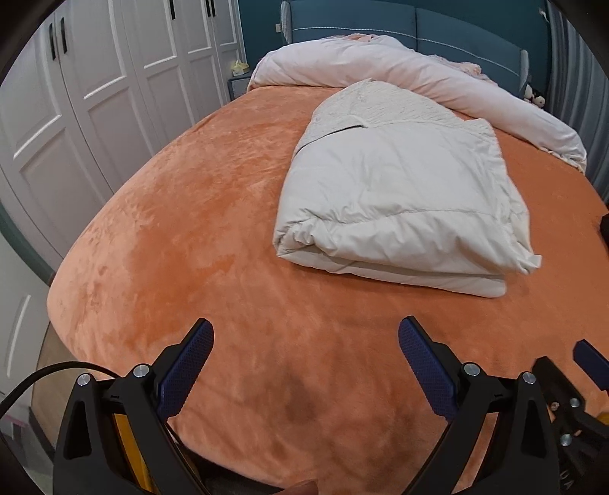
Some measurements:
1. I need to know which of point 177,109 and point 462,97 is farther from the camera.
point 177,109
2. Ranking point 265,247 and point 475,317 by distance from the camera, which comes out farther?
point 265,247
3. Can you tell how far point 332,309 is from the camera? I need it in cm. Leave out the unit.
20
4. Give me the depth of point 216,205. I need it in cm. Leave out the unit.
30
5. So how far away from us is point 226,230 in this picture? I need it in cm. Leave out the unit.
27
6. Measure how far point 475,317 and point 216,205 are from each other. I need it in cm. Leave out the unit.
34
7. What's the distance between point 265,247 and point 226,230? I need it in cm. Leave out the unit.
6
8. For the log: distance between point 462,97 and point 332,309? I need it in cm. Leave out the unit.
91
